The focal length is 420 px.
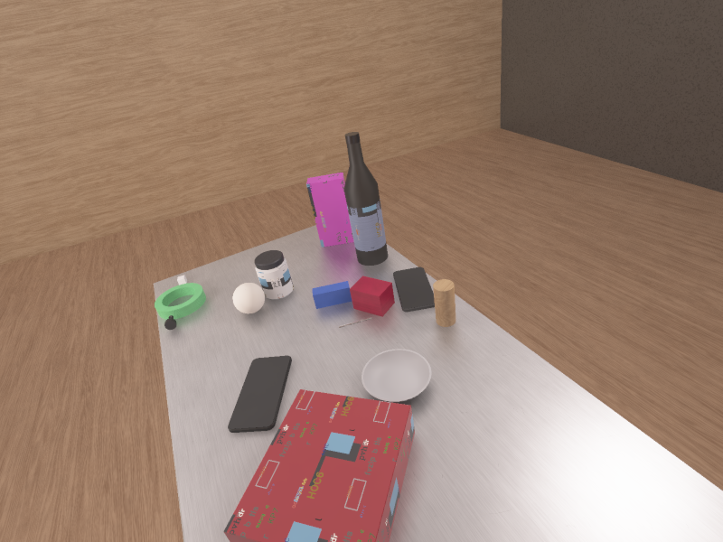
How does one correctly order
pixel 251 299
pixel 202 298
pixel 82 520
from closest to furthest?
1. pixel 251 299
2. pixel 202 298
3. pixel 82 520

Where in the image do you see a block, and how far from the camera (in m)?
[372,295], 0.806 m

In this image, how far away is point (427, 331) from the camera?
766 millimetres

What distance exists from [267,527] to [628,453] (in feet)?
1.46

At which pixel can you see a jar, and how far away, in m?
[274,275], 0.895 m

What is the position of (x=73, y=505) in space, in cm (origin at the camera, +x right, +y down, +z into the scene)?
(-110.5, 90.1, 160.2)

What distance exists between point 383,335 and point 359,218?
286mm

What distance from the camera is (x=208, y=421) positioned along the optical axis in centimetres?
67.1

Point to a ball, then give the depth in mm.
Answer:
[248, 298], 864 mm

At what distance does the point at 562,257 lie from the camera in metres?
2.46

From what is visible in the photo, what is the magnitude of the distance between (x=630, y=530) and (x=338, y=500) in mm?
317

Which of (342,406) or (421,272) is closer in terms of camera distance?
(342,406)

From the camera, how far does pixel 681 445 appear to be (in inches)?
55.98

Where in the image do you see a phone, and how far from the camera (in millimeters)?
(260,395), 689 millimeters

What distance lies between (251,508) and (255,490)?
0.02 m

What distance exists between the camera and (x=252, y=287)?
0.88 m

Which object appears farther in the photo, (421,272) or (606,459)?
(421,272)

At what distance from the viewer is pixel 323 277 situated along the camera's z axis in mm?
981

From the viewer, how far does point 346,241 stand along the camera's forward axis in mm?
1103

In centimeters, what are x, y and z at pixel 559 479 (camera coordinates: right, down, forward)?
(24.1, 25.3, 50.7)

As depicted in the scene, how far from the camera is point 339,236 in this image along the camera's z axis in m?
1.09
